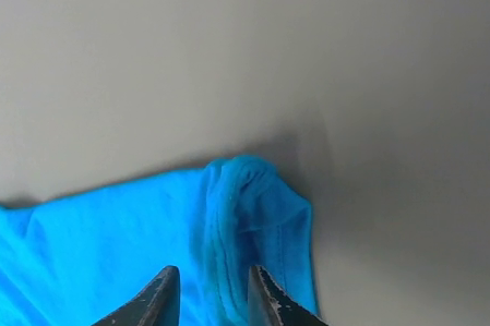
range to the blue cloth near column 16, row 279 from gripper tips: 0.260 meters
